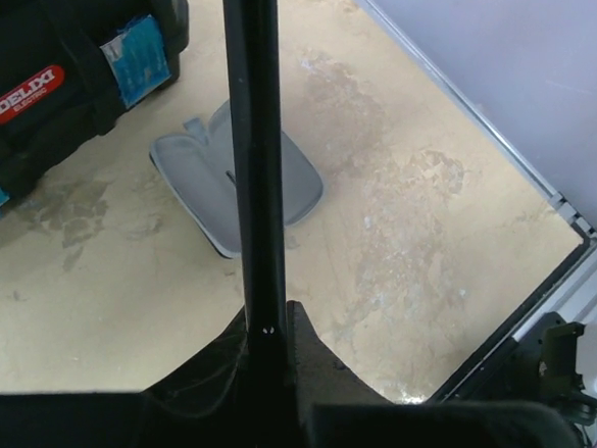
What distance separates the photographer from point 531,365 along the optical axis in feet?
1.575

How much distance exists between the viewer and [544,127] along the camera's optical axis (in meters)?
0.642

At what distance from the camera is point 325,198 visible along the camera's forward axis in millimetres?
575

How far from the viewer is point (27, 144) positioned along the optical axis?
425mm

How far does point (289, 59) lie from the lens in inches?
25.57

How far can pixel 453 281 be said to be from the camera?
0.562 m

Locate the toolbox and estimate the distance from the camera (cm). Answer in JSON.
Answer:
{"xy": [15, 89], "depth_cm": 39.2}

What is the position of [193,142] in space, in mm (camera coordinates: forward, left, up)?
(557, 133, 102)

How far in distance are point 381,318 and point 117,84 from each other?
0.396 meters

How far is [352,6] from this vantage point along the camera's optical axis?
71.2 centimetres

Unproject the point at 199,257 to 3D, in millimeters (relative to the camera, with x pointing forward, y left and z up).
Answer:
(518, 117, -40)

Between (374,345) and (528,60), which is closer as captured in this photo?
(374,345)

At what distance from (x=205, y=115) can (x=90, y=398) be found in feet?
1.933

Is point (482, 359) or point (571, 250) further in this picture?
point (571, 250)

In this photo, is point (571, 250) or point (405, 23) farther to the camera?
point (405, 23)

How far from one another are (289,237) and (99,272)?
22.2 cm

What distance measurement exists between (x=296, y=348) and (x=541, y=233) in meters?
0.618

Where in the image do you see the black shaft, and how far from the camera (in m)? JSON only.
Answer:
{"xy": [254, 140], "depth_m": 0.085}

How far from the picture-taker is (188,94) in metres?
0.598
